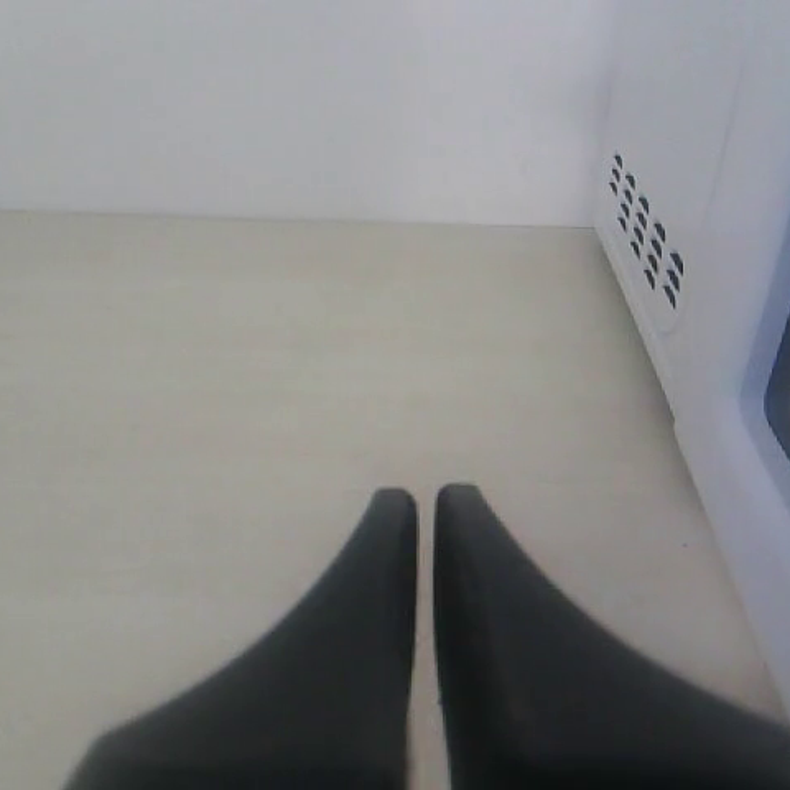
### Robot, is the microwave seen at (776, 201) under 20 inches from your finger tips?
Yep.

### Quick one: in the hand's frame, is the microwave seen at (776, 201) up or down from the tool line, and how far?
Up 0.8 inches.

